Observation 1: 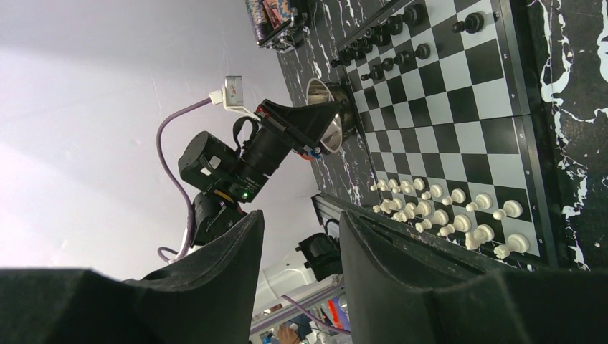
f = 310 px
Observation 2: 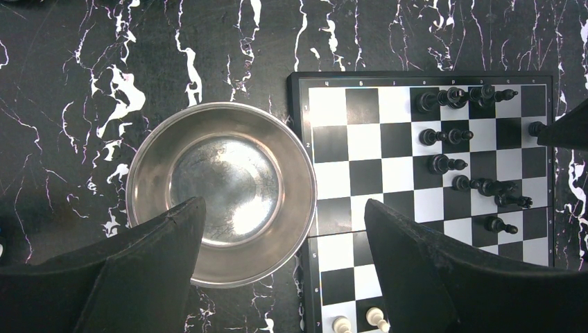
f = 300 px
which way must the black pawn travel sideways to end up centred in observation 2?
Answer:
left
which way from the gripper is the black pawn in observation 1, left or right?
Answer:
right
